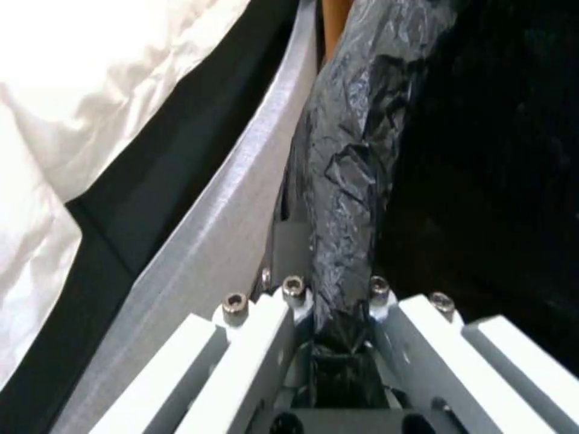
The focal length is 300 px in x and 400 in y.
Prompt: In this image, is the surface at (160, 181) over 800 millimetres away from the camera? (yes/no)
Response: no

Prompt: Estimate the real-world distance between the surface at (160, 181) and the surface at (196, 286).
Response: 126 millimetres

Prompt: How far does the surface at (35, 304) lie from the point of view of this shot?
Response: 220 millimetres

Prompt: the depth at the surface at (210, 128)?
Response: 475 millimetres

